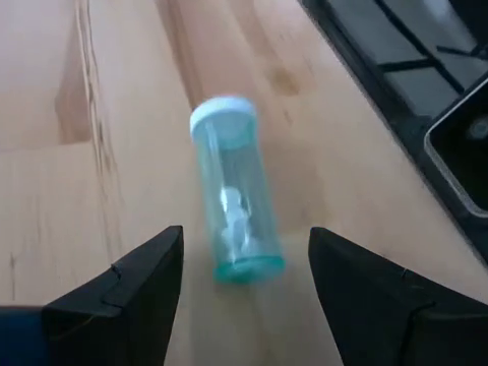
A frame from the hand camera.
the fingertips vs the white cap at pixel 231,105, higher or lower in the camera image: lower
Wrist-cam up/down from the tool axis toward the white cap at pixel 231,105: up
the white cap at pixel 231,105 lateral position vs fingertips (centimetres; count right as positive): -0.7
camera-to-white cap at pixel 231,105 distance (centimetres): 12.1
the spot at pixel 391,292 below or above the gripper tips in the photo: below
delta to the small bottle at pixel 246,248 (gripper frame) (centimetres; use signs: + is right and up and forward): (-0.2, +0.0, -0.3)
